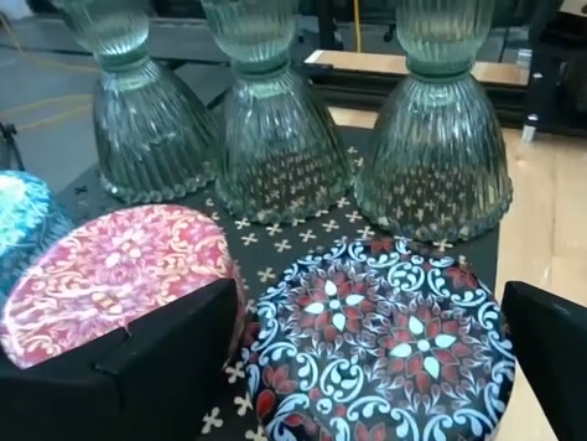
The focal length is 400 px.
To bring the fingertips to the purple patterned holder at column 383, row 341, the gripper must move 0.1 inches right, 0.0 inches down and 0.7 inches back.
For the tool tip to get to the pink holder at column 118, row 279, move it 2.8 inches left, 0.1 inches up and 0.2 inches forward.
